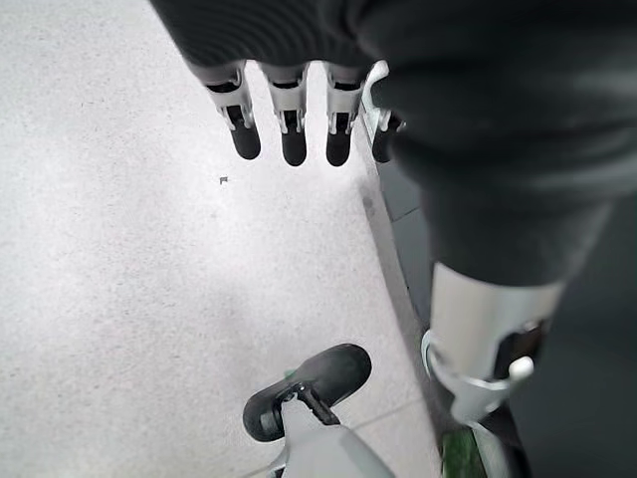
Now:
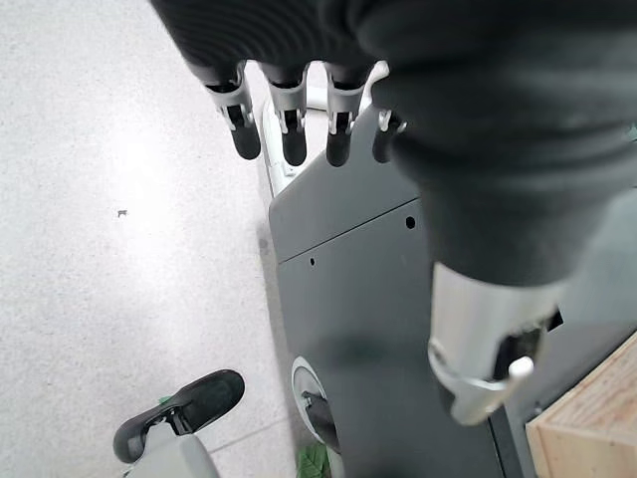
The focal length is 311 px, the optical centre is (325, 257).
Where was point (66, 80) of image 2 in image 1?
[155, 49]
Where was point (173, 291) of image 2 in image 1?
[283, 257]
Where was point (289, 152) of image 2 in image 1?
on the gripper
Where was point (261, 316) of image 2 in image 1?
[376, 281]
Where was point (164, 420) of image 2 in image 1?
[296, 397]
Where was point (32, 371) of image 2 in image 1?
[159, 345]
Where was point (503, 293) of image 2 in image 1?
on the gripper
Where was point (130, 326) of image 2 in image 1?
[246, 296]
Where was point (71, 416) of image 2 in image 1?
[200, 391]
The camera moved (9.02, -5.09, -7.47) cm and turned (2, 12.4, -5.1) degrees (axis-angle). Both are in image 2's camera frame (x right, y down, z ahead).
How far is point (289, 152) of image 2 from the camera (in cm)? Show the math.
Same point in image 1: it moves with the camera, so can't triangulate
Estimated depth ≈ 18.6 cm
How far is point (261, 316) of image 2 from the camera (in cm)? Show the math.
Same point in image 1: (376, 281)
Lens distortion: small
With the camera's turn undone = (376, 281) rotated by (-2, -12.4, 5.1) degrees = (306, 293)
Shift in x = 306 - 261 = 45 px
Pixels from centre = 306 - 325 = -19 px
Depth = (focal length * move right - pixels from centre * move ahead) / shift = (311 * 9.02 - (-19) * (-7.47)) / 45 = (2805.22 - 141.93) / 45 = 2663.29 / 45 = 59.2 cm
